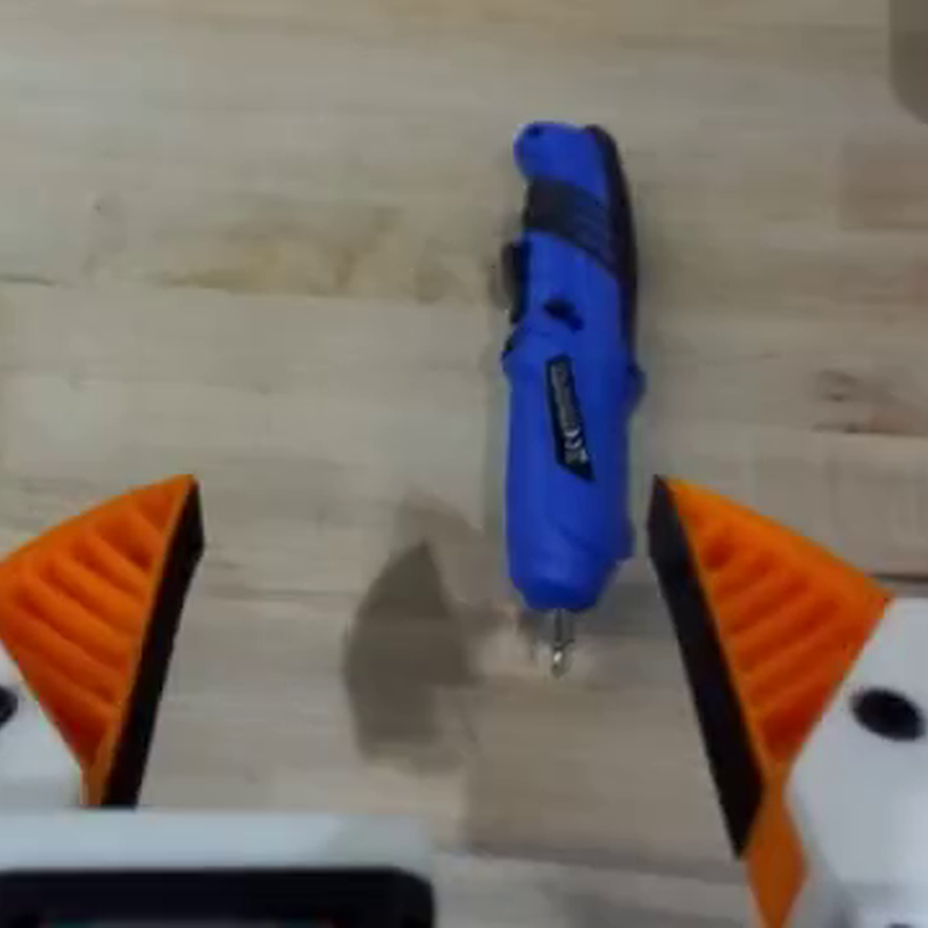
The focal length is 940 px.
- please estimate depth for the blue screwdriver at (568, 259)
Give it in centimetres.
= 38.0
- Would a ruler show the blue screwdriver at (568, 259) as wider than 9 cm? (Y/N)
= N
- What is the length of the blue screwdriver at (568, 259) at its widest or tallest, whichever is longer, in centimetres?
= 20.1
